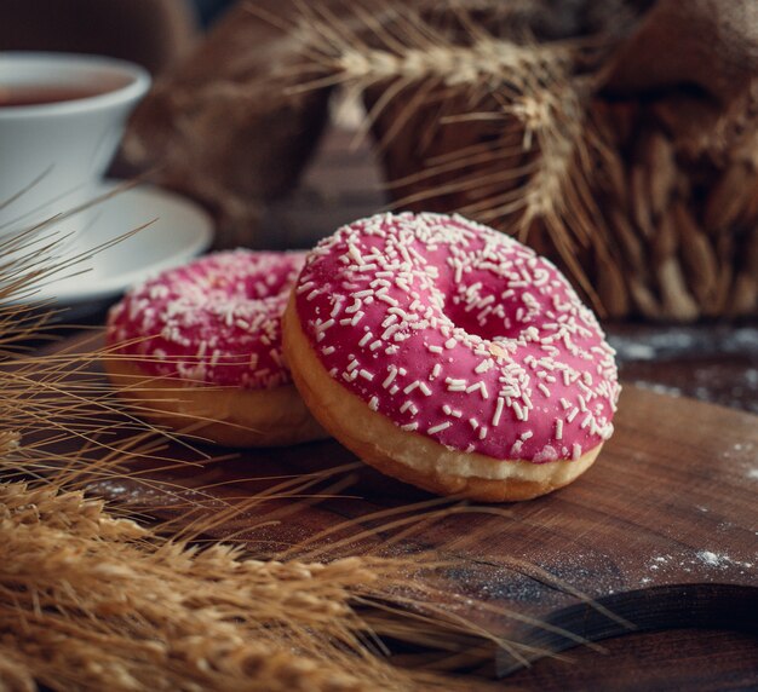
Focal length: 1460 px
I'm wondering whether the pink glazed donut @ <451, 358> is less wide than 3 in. no
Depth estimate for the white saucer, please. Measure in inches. 21.0
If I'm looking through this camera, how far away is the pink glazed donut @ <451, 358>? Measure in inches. 15.2
